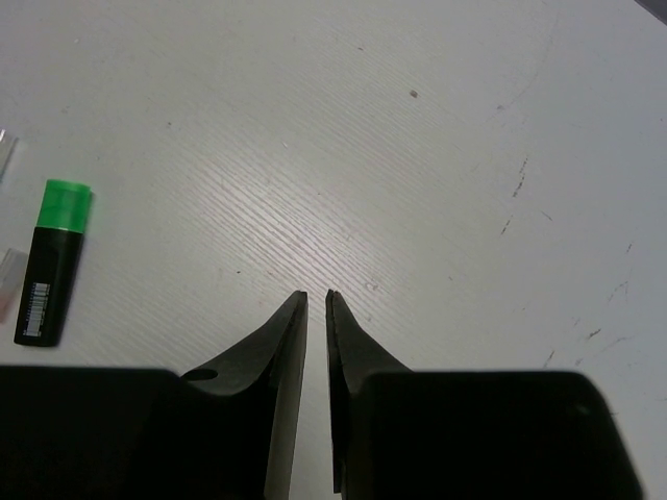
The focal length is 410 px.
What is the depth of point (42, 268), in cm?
25.1
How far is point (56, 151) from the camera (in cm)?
27.7
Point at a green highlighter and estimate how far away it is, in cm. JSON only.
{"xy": [56, 245], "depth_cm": 25.4}
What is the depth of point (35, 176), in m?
0.27
